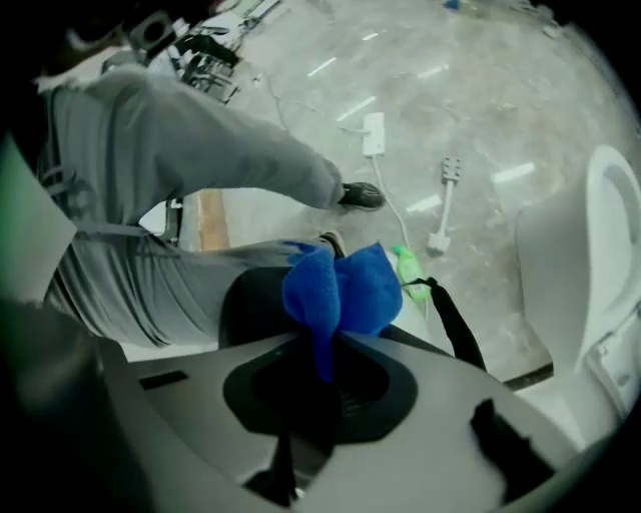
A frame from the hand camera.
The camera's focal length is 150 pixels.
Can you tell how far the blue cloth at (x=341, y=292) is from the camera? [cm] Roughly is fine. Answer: 11
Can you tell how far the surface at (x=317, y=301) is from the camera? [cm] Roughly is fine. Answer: 10
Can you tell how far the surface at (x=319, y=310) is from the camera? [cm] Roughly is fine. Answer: 10
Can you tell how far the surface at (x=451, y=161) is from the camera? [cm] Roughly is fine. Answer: 42
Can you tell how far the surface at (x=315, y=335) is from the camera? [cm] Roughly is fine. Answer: 10
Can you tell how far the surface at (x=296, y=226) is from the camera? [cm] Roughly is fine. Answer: 75
